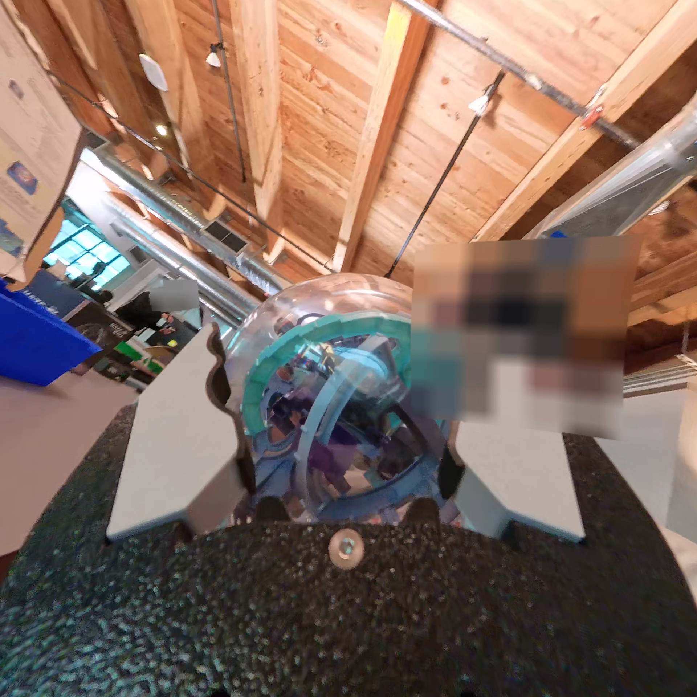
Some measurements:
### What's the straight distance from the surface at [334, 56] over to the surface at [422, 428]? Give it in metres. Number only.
3.26

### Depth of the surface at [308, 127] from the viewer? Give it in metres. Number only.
2.99

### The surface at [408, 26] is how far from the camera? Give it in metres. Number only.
1.68

